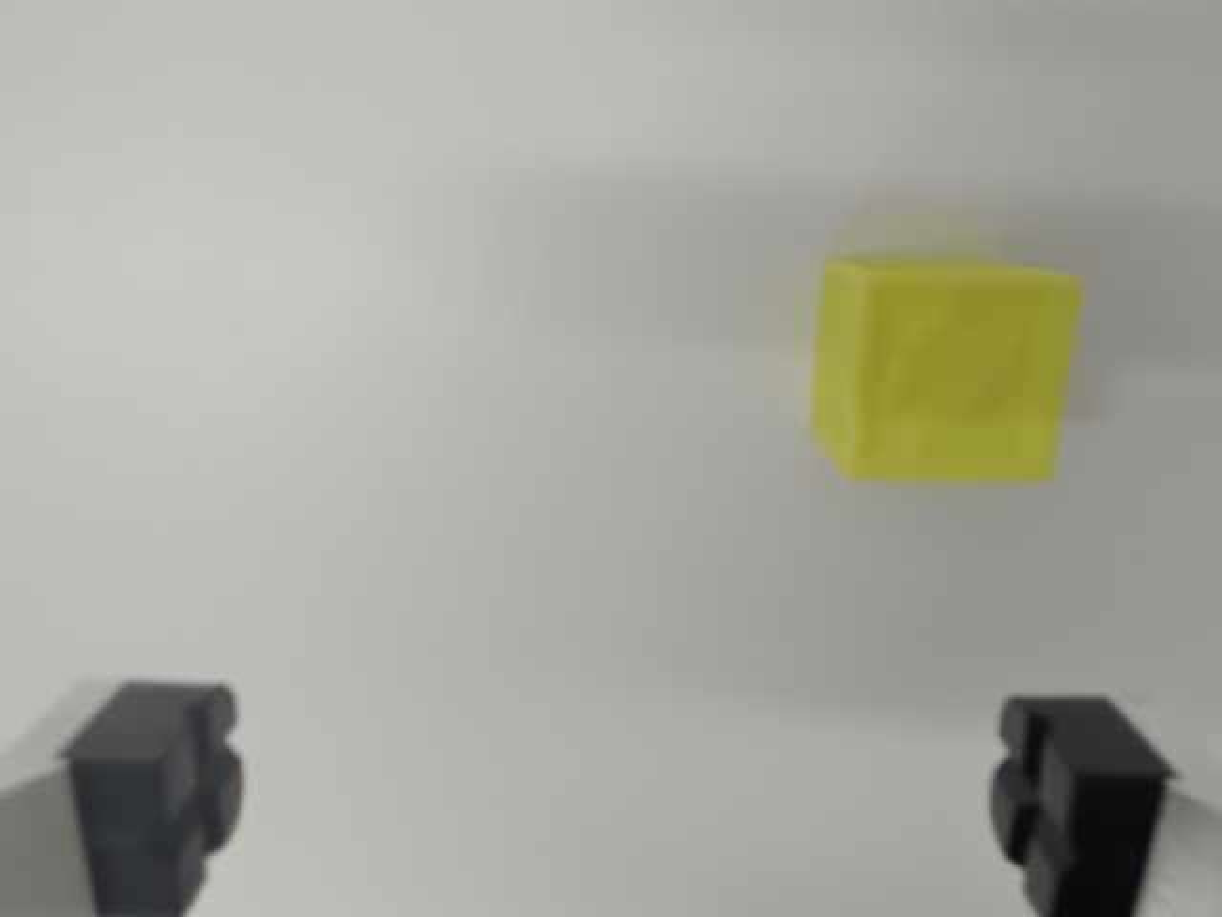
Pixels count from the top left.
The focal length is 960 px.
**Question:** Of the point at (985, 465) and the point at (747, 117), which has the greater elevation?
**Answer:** the point at (985, 465)

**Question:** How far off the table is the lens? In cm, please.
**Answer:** roughly 30.1 cm

